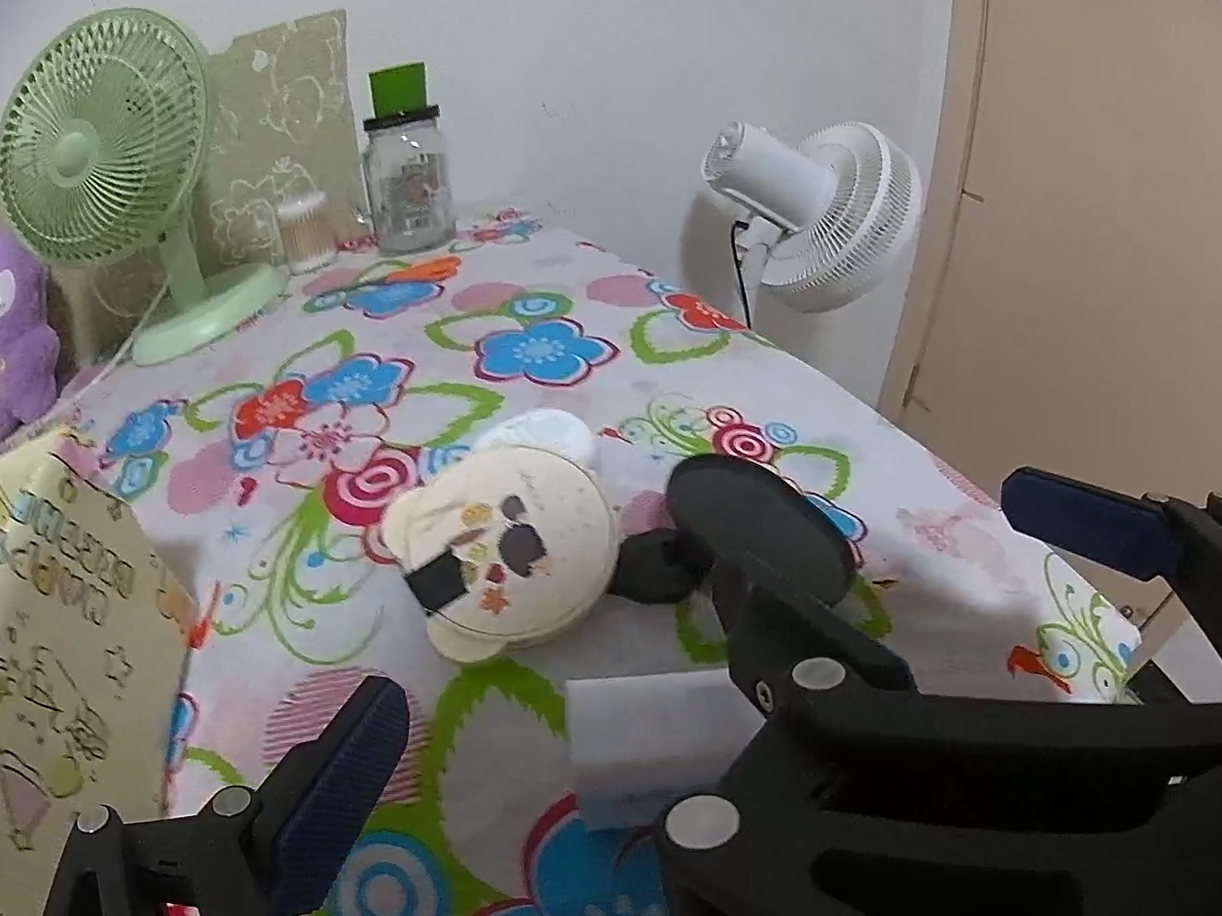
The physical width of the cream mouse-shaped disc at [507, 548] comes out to 7 cm.
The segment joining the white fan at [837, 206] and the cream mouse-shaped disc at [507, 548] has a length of 64 cm.
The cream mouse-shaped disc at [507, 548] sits 18 cm from the camera.
